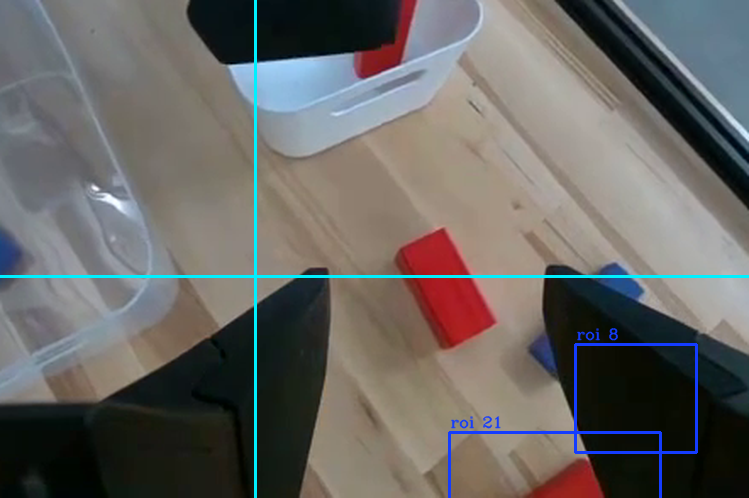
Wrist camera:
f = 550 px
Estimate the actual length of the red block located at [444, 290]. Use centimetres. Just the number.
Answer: 6.0
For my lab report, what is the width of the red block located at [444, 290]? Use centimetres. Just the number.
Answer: 3.4
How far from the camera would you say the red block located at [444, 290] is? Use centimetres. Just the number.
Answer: 30.0
